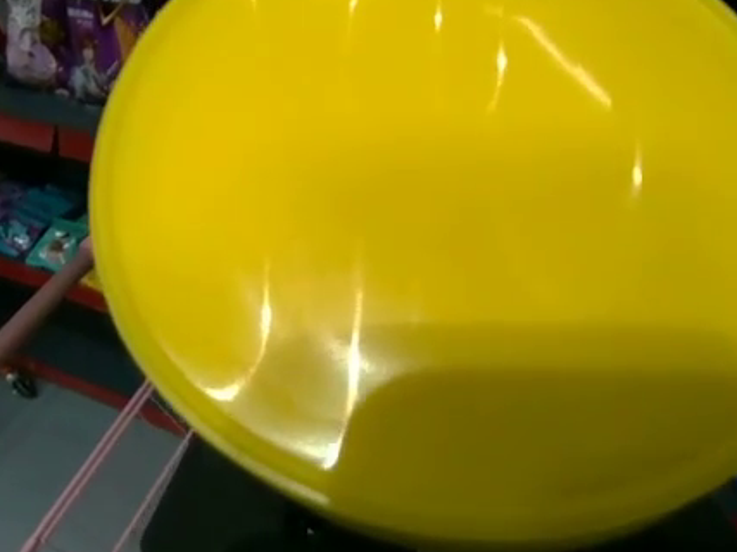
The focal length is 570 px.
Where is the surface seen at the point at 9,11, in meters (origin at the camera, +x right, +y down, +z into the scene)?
(-0.583, -0.430, 0.929)

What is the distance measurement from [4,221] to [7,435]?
2.226ft

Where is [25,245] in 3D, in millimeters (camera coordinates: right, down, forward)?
(-783, -69, 1295)

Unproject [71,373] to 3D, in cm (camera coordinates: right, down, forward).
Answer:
(-78.5, 25.9, 149.6)

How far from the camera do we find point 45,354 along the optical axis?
154.1cm

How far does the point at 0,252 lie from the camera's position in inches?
50.67

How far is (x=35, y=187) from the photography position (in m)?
1.425

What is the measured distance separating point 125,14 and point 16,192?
32.31 inches

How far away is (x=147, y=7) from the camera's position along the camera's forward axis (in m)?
0.791

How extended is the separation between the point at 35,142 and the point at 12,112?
0.085m

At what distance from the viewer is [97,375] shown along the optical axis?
1.486 m

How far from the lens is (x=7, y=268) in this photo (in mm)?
1269

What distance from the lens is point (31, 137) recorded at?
2.993ft

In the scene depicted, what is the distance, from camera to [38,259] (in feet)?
4.135

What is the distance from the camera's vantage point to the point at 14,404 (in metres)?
1.690
